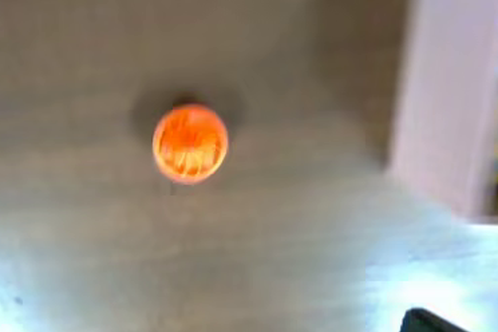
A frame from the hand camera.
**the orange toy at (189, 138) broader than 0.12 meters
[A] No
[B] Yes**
A

